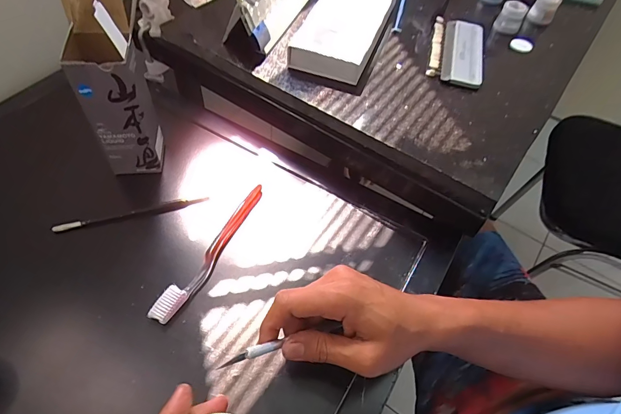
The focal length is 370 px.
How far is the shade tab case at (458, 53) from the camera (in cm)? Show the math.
Edge pixels: (458, 20), (458, 86)
Real span ≈ 9.1 cm
Span in pixels = 86 − 20 = 66 px
Distance from the camera = focal length × real span ÷ span in pixels = 370 × 9.1 ÷ 66 = 51.0 cm
